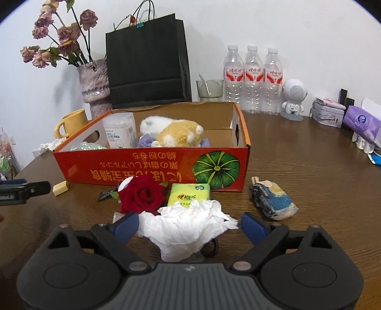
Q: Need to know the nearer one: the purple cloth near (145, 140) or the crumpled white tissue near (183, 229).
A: Looks like the crumpled white tissue.
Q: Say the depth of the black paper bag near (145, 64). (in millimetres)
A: Somewhere near 443 mm.
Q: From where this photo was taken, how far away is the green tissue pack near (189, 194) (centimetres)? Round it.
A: The camera is 22 cm from the green tissue pack near (189, 194).
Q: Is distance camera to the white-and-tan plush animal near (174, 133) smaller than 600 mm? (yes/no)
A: yes
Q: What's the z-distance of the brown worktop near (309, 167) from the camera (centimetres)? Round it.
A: The depth is 28 cm.
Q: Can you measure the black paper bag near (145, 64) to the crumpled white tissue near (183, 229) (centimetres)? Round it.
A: I'd say 50 cm.
